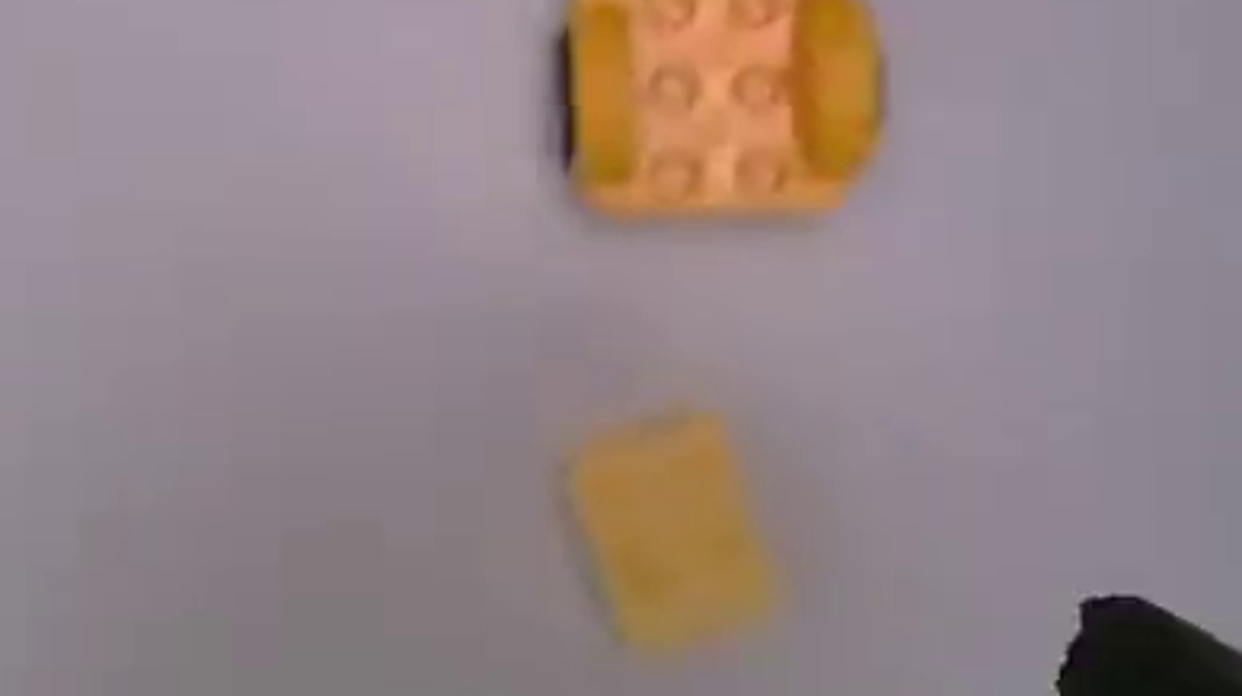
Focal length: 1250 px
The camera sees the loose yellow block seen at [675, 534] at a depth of 24 centimeters.
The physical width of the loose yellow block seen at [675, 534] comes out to 3 centimeters.
